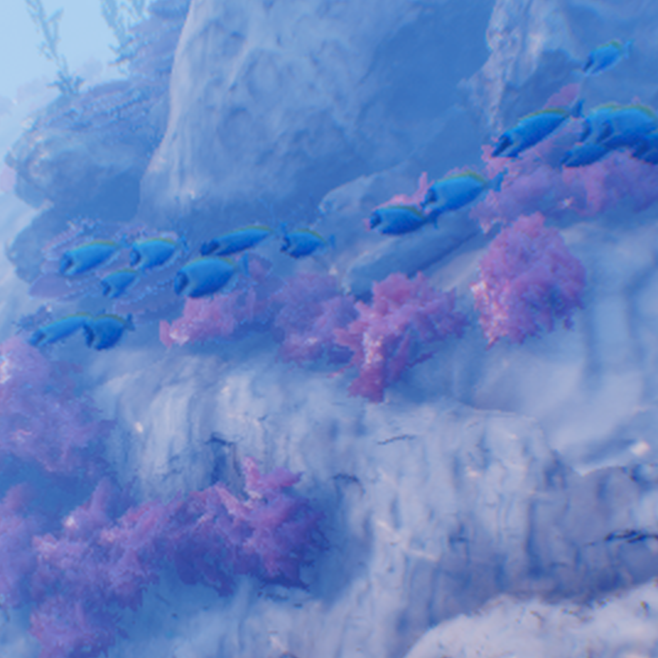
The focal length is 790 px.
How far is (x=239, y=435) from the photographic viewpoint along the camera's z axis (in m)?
9.51

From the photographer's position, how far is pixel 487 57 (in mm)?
11688

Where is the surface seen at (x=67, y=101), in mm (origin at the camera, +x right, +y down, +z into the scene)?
(-5130, -4354, 15188)

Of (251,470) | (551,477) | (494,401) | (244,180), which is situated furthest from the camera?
(244,180)

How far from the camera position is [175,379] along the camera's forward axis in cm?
1048

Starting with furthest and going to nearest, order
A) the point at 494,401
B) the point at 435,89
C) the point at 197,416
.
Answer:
1. the point at 435,89
2. the point at 197,416
3. the point at 494,401

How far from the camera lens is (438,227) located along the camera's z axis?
10.6m

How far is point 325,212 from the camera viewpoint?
1134 centimetres

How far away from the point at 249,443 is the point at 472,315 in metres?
2.91

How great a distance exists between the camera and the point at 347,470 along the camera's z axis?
873 cm

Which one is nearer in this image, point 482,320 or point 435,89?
point 482,320

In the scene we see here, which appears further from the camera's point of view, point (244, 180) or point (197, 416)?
point (244, 180)

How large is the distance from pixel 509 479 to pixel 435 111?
23.3 ft

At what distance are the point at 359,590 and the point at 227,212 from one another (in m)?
6.34

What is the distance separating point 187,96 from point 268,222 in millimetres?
2445

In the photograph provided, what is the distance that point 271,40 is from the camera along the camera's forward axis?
12.2 m

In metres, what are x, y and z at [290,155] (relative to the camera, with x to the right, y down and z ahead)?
(-0.67, -2.47, 12.05)

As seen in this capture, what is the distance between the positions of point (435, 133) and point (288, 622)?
25.2 ft

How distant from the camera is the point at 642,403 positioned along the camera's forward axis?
25.9 ft

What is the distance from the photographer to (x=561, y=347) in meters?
8.50

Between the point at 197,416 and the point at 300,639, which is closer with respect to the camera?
the point at 300,639

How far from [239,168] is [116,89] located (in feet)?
10.2

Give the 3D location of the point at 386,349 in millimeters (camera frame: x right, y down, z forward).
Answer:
(580, 284, 9316)
